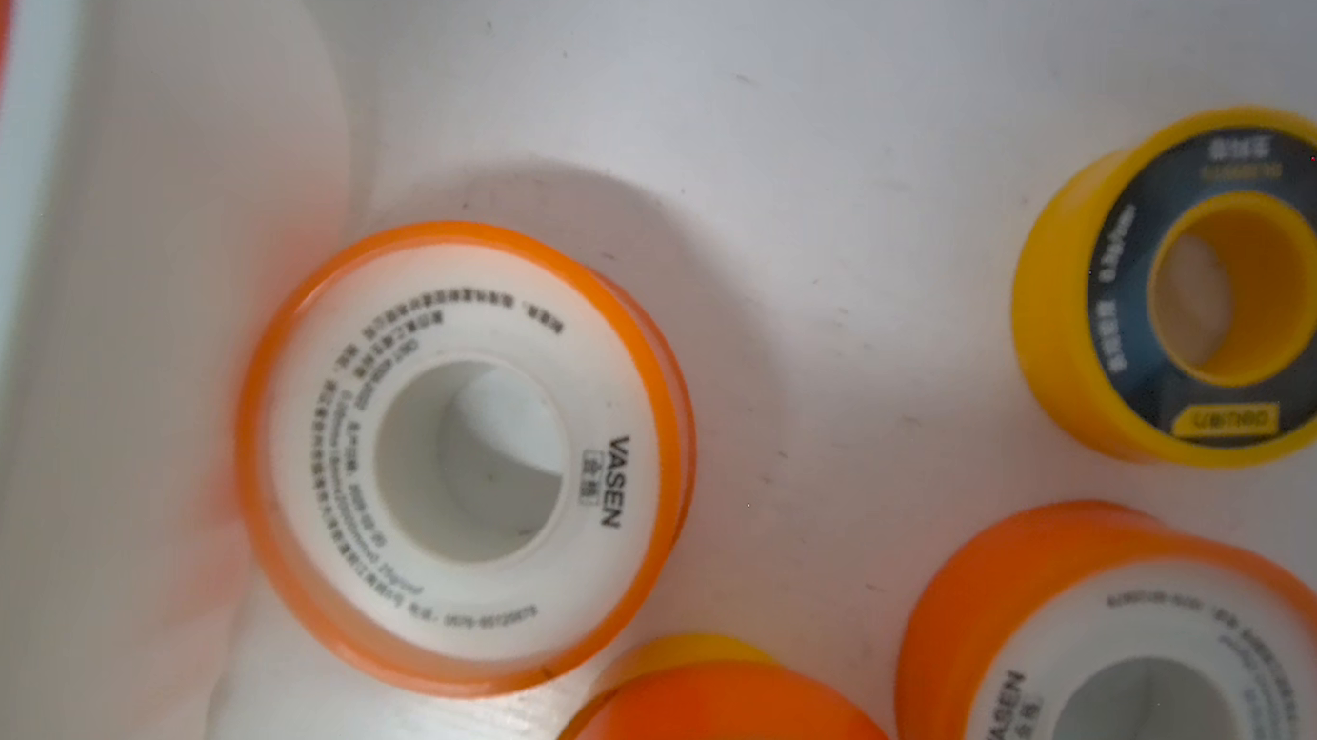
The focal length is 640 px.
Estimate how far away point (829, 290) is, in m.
0.122
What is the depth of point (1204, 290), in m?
0.119
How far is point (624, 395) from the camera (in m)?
0.102
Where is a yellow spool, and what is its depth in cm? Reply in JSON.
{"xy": [1247, 194], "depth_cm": 10.4}
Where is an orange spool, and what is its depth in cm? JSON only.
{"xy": [1203, 718], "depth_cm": 11.3}
